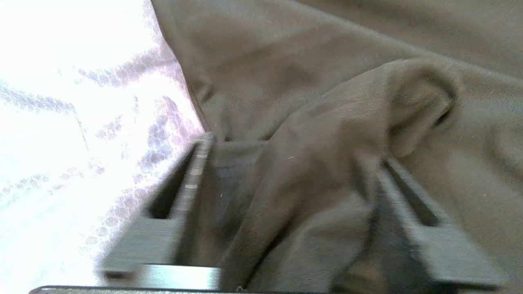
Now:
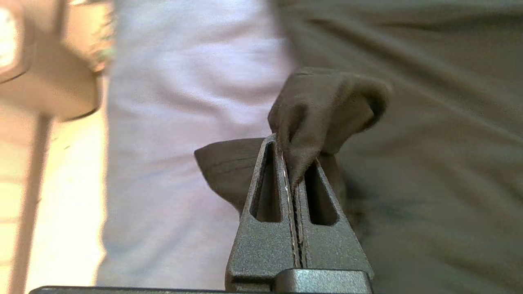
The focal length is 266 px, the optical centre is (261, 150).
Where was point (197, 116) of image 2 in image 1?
[45, 122]
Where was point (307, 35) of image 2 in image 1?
out of view
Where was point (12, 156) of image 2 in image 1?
out of view
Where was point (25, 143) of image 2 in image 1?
out of view
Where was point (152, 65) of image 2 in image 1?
out of view
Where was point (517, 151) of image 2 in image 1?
[492, 106]
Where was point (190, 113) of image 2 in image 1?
[37, 119]
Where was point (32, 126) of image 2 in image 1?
out of view
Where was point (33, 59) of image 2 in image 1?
out of view
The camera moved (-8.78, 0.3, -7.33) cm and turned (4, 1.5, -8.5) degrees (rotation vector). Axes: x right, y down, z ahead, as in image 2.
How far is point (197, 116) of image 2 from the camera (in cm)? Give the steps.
Same point in image 1: (45, 122)
Lens distortion: small
Without the rotation = (45, 122) rotated by (-4, -1.5, 8.5) degrees = (41, 108)
Shift in x = 41 - 197 = -156 px
Pixels from centre = 41 - 261 = -220 px
Depth = (focal length × move right - pixels from centre × move ahead) / shift = (266 × (-8.78) - (-220) × (-7.33)) / (-156) = (-2335.48 - 1612.6) / (-156) = -3948.08 / (-156) = 25.3 cm
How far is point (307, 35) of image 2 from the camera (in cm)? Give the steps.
Same point in image 1: out of view, so can't triangulate
Depth by eye ≈ 26.0 cm
